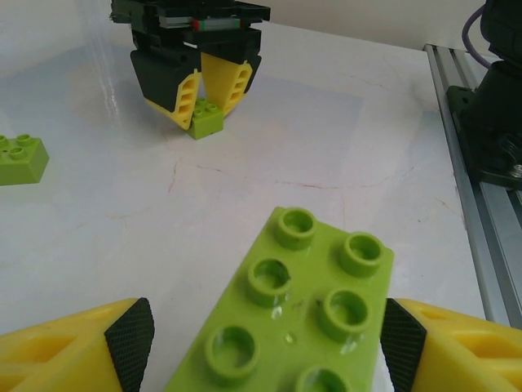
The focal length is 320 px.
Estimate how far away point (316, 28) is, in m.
0.613
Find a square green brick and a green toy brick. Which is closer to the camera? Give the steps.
Square green brick: pixel (207, 122), depth ~ 28.8 cm
Green toy brick: pixel (294, 322), depth ~ 6.5 cm
Compare the depths: 6.5 < 28.8
Closer: green toy brick
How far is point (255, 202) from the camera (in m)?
0.238
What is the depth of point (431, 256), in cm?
21.5
